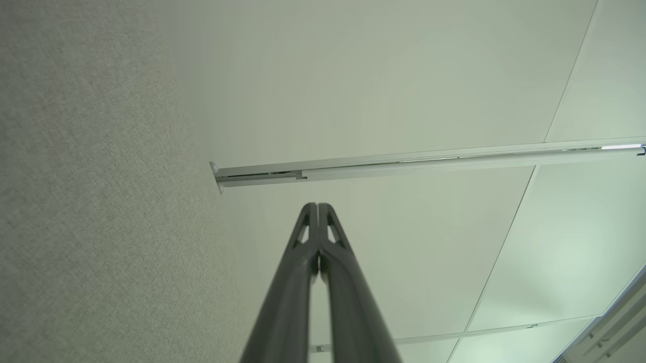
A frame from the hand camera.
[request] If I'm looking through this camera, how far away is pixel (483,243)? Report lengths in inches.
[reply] Pixel (483,243) sits about 37.9in away.
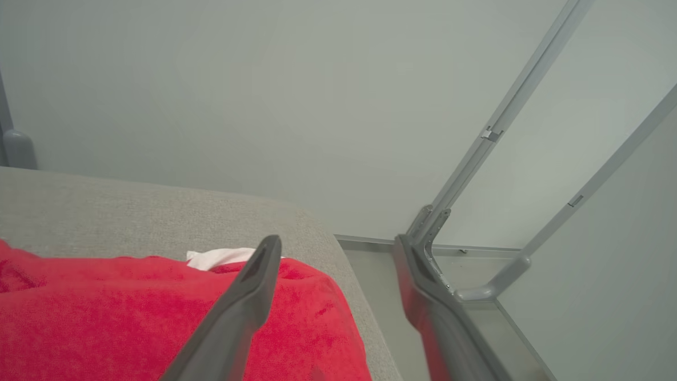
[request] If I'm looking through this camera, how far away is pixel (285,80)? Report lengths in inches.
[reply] Pixel (285,80) sits about 22.0in away.
